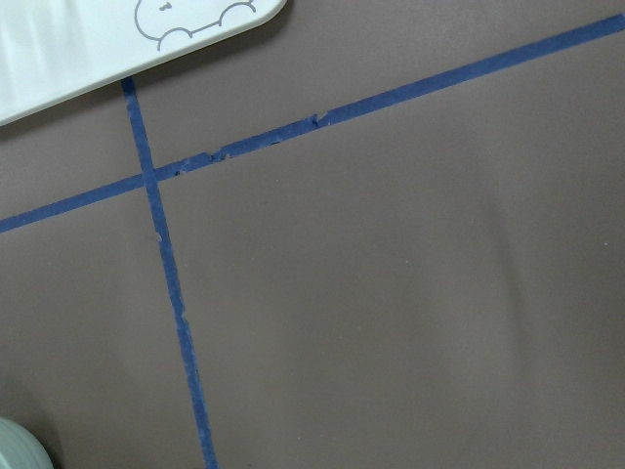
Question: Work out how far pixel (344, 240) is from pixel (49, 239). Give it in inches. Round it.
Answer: 9 inches

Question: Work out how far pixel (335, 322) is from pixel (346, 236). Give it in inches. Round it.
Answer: 2 inches

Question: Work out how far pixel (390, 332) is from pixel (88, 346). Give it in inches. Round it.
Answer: 9 inches

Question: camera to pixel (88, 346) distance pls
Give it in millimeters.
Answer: 340 millimeters

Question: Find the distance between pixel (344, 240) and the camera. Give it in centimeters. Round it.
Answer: 30 centimeters

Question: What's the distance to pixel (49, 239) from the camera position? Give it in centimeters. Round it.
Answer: 35 centimeters

